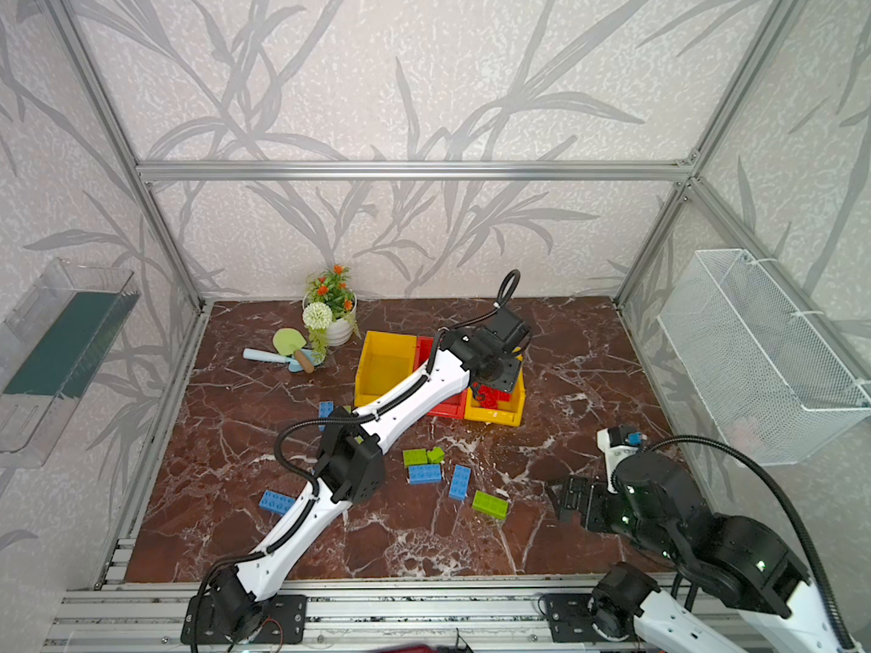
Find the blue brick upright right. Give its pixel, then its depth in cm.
(460, 479), 89.7 cm
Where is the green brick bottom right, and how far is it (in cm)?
(493, 507), 85.9 cm
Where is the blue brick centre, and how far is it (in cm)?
(420, 474), 90.5 cm
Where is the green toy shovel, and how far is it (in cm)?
(288, 342), 113.9 cm
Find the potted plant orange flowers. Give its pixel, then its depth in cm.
(329, 310), 101.0 cm
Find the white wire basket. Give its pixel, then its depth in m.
(788, 406), 0.617 m
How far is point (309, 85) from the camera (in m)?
0.851
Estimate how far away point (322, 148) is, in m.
0.944
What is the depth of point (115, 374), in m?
0.929
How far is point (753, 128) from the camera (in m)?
0.831
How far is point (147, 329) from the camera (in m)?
1.051
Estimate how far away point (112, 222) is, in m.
0.916
